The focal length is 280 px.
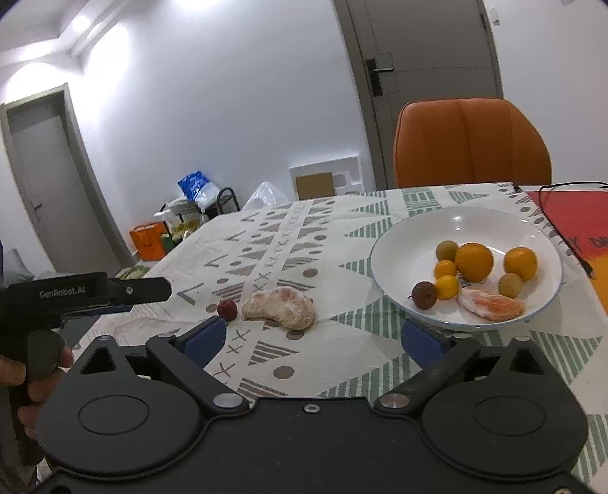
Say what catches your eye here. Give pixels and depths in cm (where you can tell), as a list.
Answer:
- small red fruit [227,309]: 31.3 cm
- orange chair [471,144]: 66.8 cm
- patterned table [342,228]: 43.6 cm
- peeled pomelo segment [280,307]: 29.8 cm
- black cable [561,235]
- white bowl [395,243]: 32.0 cm

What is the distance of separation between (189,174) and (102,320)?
189.5 cm

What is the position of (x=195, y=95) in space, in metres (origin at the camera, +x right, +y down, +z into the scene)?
(-0.825, -1.098, 1.666)

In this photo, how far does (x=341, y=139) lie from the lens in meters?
1.64

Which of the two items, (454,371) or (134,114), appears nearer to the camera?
(454,371)

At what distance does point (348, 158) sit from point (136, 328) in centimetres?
156.9

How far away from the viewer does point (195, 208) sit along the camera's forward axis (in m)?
2.00

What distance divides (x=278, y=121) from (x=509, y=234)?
1.67m

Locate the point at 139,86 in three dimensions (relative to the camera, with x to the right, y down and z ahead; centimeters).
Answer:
(-138.3, -132.4, 167.1)

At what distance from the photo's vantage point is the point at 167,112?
69.55 inches

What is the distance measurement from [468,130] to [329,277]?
0.65 m

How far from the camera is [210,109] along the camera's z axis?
1.70m

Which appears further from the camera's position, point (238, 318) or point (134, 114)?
point (134, 114)

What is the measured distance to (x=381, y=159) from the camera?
1.64 metres

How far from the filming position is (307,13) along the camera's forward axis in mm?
1241

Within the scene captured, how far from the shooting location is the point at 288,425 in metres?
0.05

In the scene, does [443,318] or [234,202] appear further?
[234,202]

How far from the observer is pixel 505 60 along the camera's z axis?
101.0 centimetres
